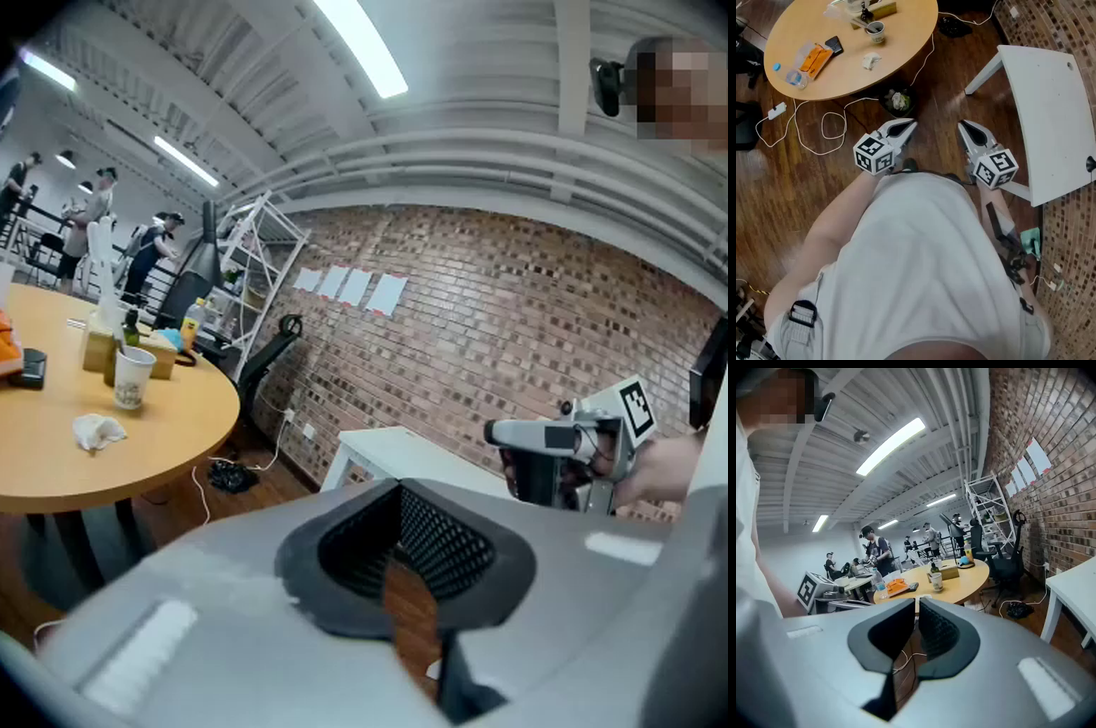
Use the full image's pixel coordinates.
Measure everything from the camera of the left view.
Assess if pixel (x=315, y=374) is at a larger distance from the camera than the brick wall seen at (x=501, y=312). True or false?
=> true
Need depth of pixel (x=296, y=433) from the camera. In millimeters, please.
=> 1619
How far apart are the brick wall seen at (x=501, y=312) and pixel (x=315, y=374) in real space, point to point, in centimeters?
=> 134
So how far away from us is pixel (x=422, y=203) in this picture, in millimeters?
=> 1549
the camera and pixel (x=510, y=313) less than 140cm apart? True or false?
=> true
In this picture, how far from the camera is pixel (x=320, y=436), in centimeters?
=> 150
